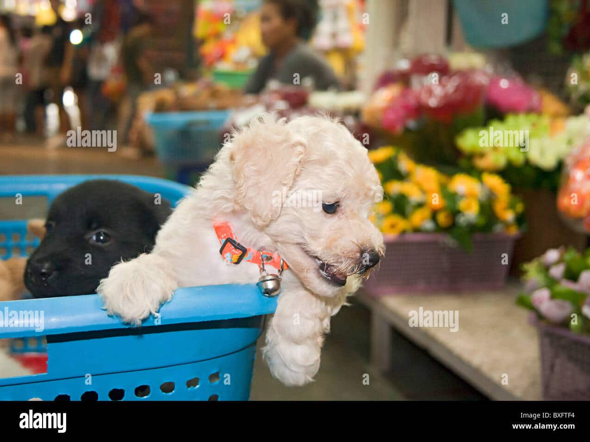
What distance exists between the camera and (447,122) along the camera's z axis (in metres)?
3.30

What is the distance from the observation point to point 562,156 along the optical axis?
2890 mm

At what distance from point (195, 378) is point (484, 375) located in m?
1.33

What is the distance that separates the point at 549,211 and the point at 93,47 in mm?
7194

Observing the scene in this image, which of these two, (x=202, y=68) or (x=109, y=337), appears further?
(x=202, y=68)

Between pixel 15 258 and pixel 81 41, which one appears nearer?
pixel 15 258

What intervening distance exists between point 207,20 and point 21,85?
3603mm

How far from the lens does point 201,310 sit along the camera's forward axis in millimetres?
1072

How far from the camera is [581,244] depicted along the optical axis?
2.84 metres

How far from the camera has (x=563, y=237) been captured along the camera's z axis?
9.71 ft

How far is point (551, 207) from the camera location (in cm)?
307

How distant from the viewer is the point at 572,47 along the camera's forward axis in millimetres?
3286

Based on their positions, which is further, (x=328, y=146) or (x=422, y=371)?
(x=422, y=371)

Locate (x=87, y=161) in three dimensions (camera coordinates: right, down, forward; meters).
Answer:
(-2.48, -0.71, 7.48)

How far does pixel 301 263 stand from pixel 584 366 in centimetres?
105

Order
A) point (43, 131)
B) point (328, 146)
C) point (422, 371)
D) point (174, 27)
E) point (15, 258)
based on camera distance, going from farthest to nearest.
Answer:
1. point (43, 131)
2. point (174, 27)
3. point (422, 371)
4. point (15, 258)
5. point (328, 146)

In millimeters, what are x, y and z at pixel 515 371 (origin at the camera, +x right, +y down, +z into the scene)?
(782, 535, 2212)

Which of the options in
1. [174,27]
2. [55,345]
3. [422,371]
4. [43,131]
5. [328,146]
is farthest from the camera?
[43,131]

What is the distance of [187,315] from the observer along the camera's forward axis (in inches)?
42.0

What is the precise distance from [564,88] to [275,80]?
6.56ft

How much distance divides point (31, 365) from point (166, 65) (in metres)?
7.29

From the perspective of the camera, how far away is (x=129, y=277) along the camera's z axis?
114 centimetres

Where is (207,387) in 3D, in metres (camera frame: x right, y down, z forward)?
(-0.17, 0.32, 1.21)
